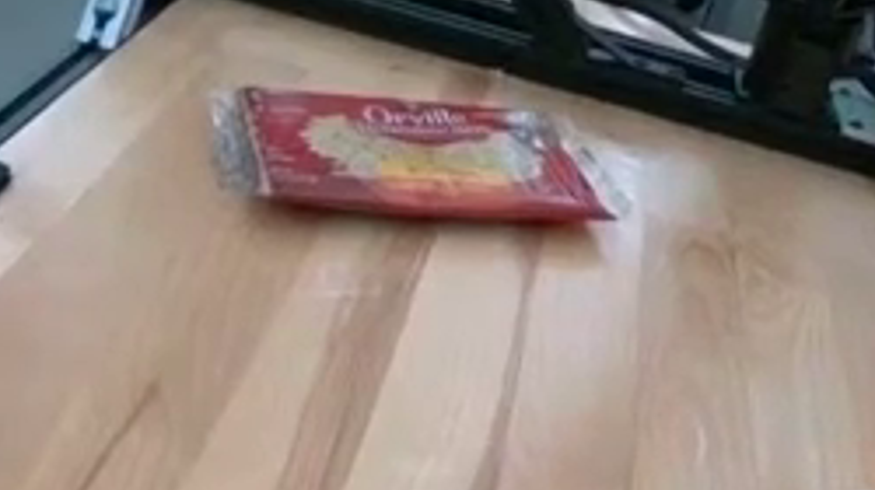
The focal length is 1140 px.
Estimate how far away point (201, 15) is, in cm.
61.3
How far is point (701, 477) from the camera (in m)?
0.403
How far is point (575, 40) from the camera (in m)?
0.646
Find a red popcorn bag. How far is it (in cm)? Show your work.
Pixel: (344, 152)
Edges: (219, 142), (599, 174)
Size in pixels = √((599 - 219)² + (174 - 142)²) = 381 px
Physical size ≈ 17.6 cm
Distance from the camera = focal length · physical size / size in pixels = 1140 · 17.6 / 381 = 52.7 cm
